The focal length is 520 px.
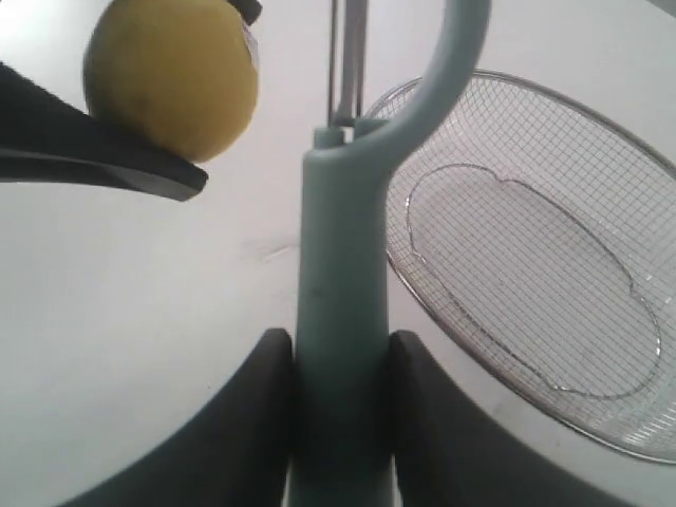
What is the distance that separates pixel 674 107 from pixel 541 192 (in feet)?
0.613

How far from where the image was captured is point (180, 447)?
0.073 m

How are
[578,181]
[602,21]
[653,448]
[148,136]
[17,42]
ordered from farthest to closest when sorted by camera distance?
1. [602,21]
2. [17,42]
3. [578,181]
4. [653,448]
5. [148,136]

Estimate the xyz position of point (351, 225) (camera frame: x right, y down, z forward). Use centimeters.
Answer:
(0.3, -0.1, 10.5)

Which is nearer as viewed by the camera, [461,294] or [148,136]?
[148,136]

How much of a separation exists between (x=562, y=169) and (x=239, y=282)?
0.887 feet

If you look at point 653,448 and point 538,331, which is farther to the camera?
point 538,331

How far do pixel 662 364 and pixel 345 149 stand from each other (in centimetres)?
35.1

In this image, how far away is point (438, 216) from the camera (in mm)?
414

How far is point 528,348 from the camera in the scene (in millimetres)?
364

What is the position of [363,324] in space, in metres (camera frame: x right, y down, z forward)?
(0.005, 0.019, 0.104)

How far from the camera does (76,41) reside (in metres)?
0.491

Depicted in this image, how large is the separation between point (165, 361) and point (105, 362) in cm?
3.8

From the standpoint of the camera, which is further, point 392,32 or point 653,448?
point 392,32

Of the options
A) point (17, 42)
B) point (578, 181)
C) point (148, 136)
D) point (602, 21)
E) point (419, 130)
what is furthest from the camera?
point (602, 21)

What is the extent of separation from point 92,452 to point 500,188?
347mm

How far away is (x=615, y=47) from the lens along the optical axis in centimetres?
53.6

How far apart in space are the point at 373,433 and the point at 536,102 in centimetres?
37.0

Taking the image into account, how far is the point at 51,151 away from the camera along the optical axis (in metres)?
0.144

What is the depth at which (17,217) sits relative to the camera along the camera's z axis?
395mm

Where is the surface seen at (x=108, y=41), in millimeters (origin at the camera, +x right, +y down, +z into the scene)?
(-69, -57, 158)

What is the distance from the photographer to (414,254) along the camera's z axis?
39.3 centimetres

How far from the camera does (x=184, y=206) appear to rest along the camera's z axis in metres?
0.409
